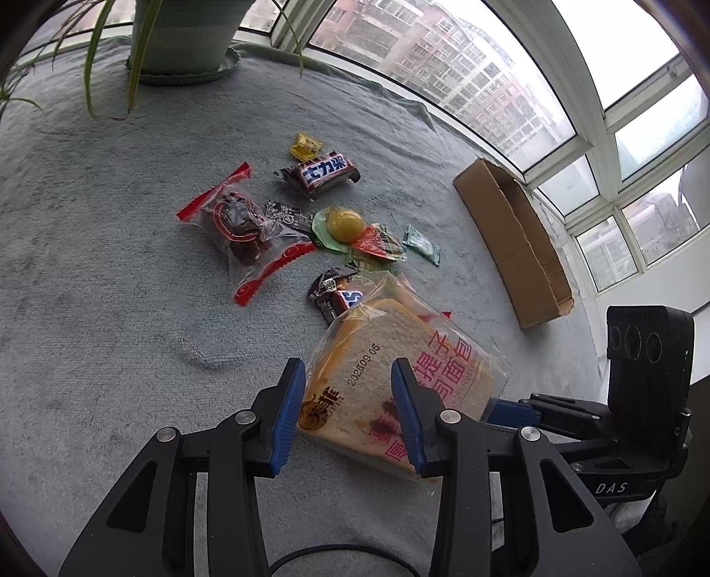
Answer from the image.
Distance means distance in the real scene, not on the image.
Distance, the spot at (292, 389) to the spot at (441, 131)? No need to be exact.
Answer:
60 centimeters
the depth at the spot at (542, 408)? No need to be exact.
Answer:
15 centimeters
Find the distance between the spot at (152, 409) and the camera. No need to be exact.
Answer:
10 centimeters
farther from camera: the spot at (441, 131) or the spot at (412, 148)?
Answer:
the spot at (441, 131)
